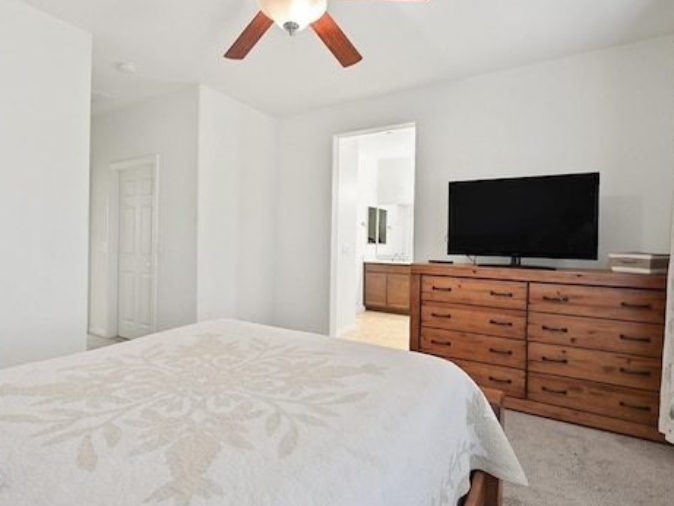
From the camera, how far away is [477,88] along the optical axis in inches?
138

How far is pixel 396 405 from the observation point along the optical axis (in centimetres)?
118

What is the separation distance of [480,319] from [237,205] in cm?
269

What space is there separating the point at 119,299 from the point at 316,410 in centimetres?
423

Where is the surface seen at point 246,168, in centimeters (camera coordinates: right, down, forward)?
(-106, -98, 424)

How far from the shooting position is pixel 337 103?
165 inches

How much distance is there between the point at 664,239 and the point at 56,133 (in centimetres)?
443

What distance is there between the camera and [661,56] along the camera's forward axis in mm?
2865

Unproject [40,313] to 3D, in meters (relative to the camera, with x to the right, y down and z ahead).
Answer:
(-2.04, 0.41, 2.45)

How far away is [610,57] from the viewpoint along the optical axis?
301 cm

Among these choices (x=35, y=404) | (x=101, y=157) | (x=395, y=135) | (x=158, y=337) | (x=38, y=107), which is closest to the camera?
(x=35, y=404)

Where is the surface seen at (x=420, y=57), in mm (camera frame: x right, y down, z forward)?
(675, -1625, 3127)

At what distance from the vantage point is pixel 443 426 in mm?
1251

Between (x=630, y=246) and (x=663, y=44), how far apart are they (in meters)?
1.47

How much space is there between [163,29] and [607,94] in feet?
11.2

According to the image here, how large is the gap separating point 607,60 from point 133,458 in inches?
152

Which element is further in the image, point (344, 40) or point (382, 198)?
point (382, 198)

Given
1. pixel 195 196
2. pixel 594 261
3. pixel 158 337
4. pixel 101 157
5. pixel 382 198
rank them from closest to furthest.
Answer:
pixel 158 337 < pixel 594 261 < pixel 195 196 < pixel 101 157 < pixel 382 198

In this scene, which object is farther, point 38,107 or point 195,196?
point 195,196

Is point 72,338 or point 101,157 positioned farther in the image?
point 101,157

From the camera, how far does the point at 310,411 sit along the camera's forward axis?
110 cm

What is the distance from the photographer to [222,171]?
154 inches

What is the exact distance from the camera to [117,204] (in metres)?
4.41
